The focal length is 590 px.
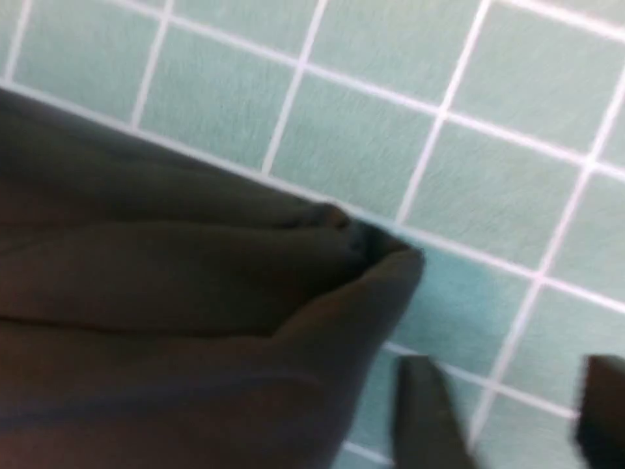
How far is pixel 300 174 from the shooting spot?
18.4 centimetres

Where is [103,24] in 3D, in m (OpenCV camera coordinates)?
(-0.066, -0.066, 0.187)

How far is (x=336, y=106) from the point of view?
18.2cm

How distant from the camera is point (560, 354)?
187 millimetres

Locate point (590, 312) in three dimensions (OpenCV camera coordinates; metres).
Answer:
(0.085, 0.024, 0.184)

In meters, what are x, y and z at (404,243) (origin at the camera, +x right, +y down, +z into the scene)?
(0.029, 0.003, 0.186)

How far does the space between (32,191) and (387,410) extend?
13.4 cm

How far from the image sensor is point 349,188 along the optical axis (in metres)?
0.183

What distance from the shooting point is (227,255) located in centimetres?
18.1

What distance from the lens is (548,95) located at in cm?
17.6

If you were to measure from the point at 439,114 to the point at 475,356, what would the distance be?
0.077m

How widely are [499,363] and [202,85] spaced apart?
12.9 centimetres

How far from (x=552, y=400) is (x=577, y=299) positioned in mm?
33

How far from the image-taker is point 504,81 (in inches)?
6.91

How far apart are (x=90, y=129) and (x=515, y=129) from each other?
5.26 inches

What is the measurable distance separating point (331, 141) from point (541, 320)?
8.6 centimetres

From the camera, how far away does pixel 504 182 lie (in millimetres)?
180

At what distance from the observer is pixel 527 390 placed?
0.621ft
